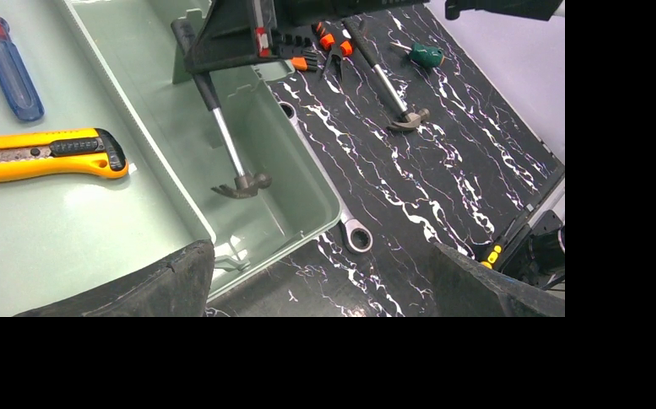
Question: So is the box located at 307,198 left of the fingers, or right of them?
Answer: left

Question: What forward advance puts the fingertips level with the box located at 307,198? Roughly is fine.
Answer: approximately 167 millimetres

